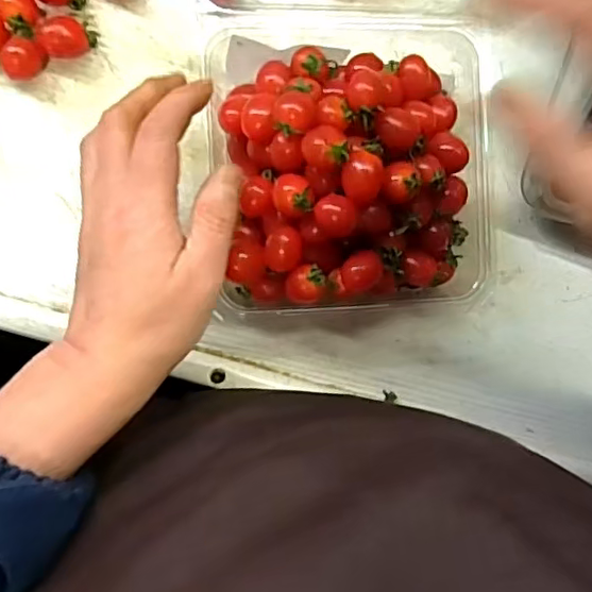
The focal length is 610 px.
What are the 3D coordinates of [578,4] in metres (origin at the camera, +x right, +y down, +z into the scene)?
(0.102, -0.104, 0.204)

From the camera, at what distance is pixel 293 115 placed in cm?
34.0

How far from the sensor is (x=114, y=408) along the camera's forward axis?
30.0 centimetres

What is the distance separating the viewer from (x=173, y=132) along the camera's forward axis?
304 millimetres

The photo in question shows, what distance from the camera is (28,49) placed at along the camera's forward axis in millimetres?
407

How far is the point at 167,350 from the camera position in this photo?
30.0 cm

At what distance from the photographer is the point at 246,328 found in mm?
418

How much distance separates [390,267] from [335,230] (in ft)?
0.167

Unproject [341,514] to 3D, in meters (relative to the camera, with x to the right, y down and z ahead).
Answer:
(0.019, 0.081, 0.227)

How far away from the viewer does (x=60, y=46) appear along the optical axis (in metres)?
0.410

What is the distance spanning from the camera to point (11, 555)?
0.283m

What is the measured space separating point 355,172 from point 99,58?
0.633ft

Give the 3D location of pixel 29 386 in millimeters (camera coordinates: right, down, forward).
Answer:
(-119, 41, 304)

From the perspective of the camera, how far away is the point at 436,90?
0.370 m

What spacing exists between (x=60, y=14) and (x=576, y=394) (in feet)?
1.390
